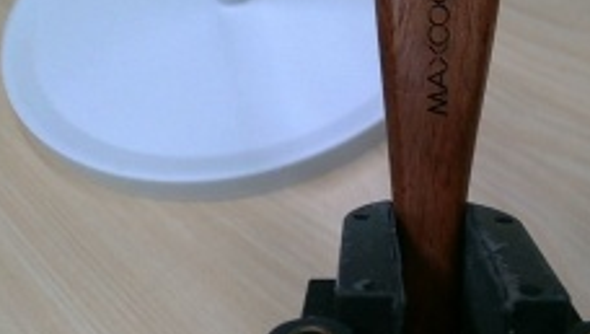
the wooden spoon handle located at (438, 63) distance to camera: 84 millimetres
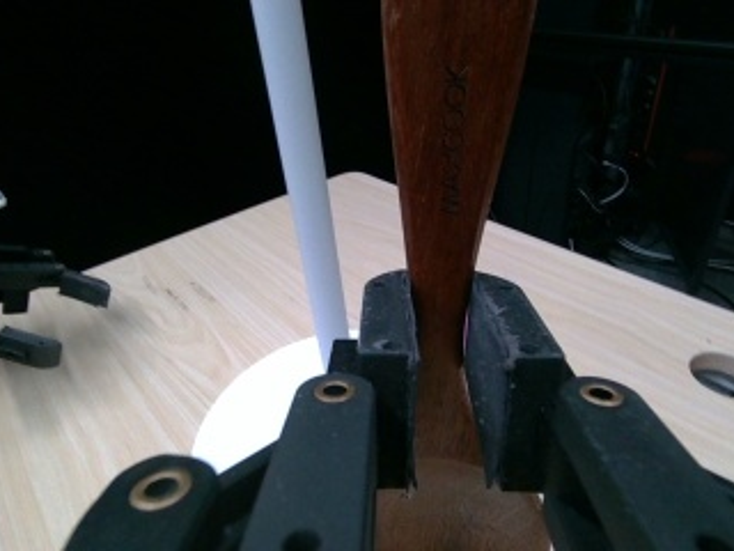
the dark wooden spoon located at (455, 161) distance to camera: 79 millimetres
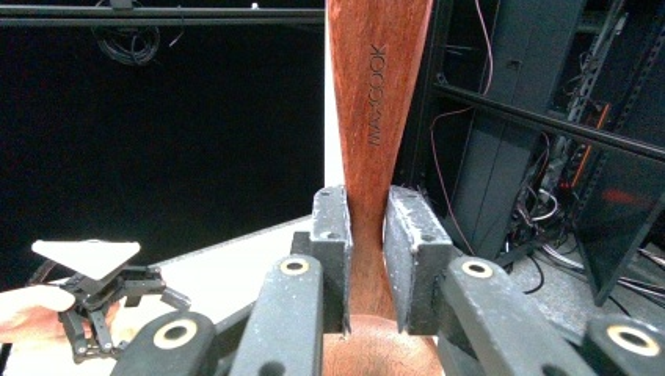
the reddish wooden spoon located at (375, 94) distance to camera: 80 millimetres
